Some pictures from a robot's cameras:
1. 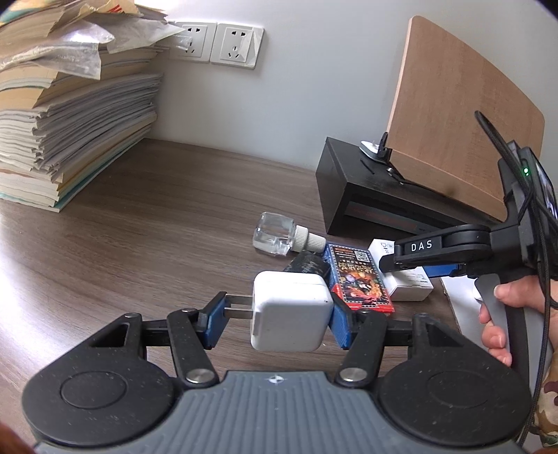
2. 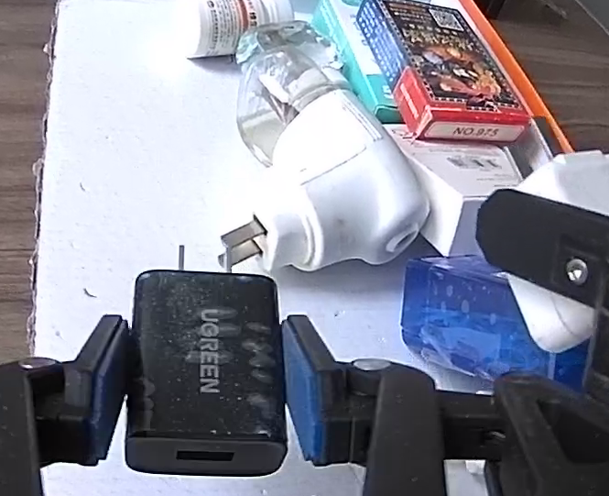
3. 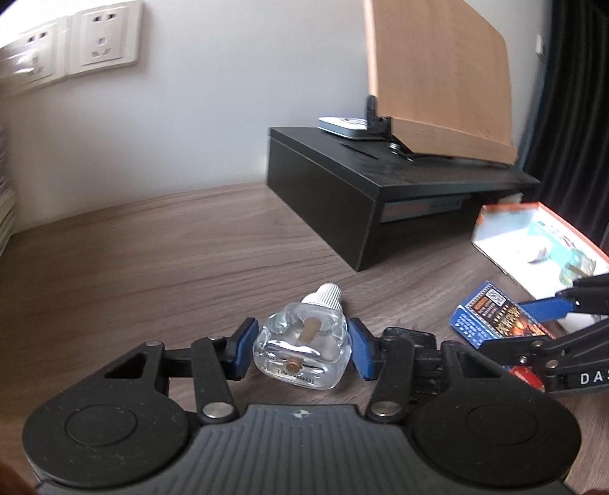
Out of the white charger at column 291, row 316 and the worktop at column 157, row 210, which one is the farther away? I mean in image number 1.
the worktop
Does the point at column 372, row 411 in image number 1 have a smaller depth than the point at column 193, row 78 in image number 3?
yes
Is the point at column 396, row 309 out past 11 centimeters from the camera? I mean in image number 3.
yes
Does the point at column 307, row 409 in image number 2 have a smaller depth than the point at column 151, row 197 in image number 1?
yes
